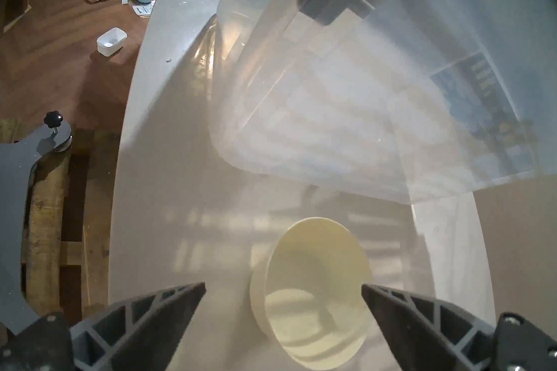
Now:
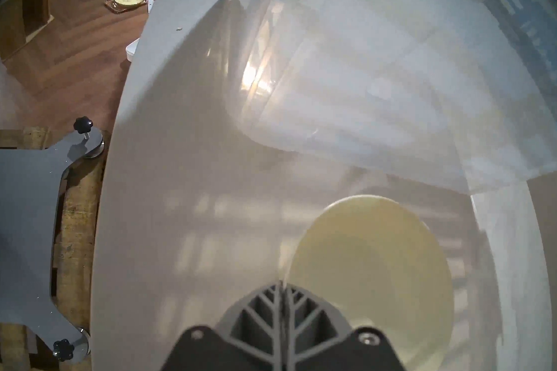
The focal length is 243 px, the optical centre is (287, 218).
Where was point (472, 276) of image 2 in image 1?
[409, 272]
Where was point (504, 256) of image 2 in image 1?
[441, 256]
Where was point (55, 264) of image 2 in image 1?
[24, 259]
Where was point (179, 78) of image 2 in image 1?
[170, 109]
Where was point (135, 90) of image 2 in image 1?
[134, 120]
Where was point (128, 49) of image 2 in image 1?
[99, 40]
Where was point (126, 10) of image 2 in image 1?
[100, 0]
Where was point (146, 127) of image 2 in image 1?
[145, 153]
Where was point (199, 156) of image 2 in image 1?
[188, 178]
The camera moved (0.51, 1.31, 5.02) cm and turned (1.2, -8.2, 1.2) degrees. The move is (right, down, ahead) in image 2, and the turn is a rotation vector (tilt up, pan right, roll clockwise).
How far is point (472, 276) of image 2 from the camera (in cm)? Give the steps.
Match in image 1: (409, 272)
Lens distortion: too large to triangulate
Estimated depth: about 27.7 cm
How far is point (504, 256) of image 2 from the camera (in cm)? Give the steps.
Match in image 1: (441, 256)
Lens distortion: too large to triangulate
Estimated depth: about 34.5 cm
